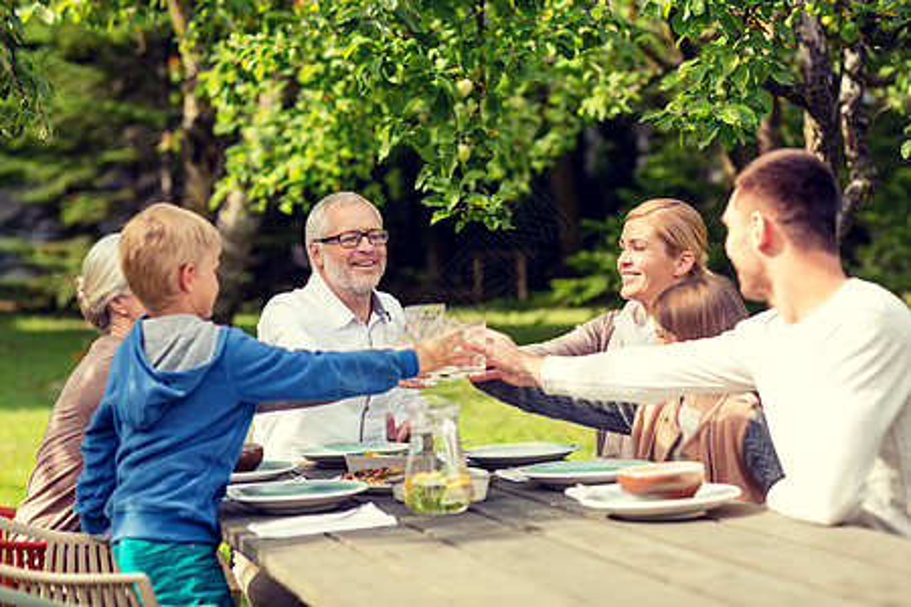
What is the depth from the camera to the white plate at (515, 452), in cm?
363.7
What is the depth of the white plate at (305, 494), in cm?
292.2
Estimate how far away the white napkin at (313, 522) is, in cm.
273.6
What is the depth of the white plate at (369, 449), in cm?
379.0
